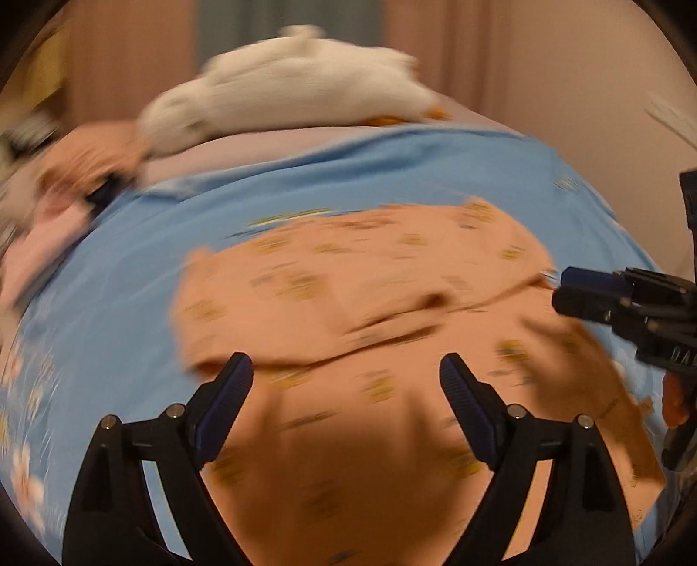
Distance from camera: which is greater, pixel (523, 175) or pixel (457, 383)?
[A] pixel (523, 175) [B] pixel (457, 383)
A
Tell me the distance between pixel (523, 175) and pixel (153, 440).
[A] 64 centimeters [B] 31 centimeters [C] 133 centimeters
A
What is the true 3D distance from pixel (457, 383) to pixel (174, 365)?
[A] 10 centimeters [B] 21 centimeters [C] 46 centimeters [D] 5 centimeters
B
what is distance between pixel (285, 342) and pixel (149, 121)
[A] 22 centimeters [B] 47 centimeters
B
Pixel (174, 365) or pixel (153, 440): which one is farther away from the camera?
[A] pixel (153, 440) [B] pixel (174, 365)
B
Please tell me the depth of pixel (558, 378) as seen from the camera.
[A] 9 centimeters [B] 17 centimeters
B
